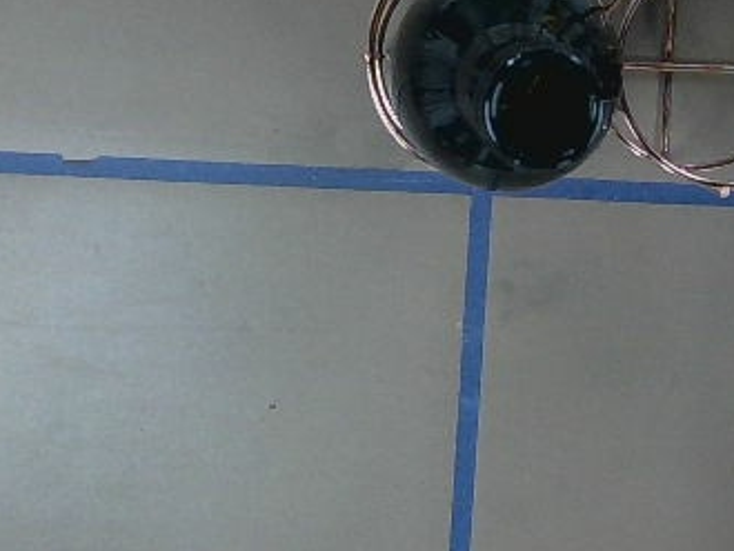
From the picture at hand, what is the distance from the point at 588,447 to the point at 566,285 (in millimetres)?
80

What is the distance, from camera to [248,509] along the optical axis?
508 millimetres

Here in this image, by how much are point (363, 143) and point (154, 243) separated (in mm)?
106

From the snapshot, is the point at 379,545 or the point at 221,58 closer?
the point at 221,58

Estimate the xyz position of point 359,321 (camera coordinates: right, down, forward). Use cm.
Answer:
(-0.3, 2.1, 48.6)

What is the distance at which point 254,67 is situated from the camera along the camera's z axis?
46.7cm

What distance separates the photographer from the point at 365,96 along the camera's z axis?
1.527 ft

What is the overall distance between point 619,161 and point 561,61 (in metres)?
0.263

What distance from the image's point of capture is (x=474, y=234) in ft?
1.555

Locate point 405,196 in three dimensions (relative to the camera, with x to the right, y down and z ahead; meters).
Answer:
(0.018, -0.036, 0.473)

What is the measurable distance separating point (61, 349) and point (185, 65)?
14.4cm

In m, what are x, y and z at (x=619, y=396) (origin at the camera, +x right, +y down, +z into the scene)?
(0.120, 0.058, 0.484)

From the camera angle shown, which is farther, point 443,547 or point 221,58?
point 443,547

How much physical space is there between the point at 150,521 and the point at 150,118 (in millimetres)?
190

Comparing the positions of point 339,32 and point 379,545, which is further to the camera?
point 379,545

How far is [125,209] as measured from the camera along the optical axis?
0.484 m

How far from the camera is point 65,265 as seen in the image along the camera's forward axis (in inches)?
19.35

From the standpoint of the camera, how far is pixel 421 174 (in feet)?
1.543

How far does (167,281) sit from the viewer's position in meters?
0.489

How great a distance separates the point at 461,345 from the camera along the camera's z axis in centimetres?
48.5

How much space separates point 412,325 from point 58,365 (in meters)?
0.164
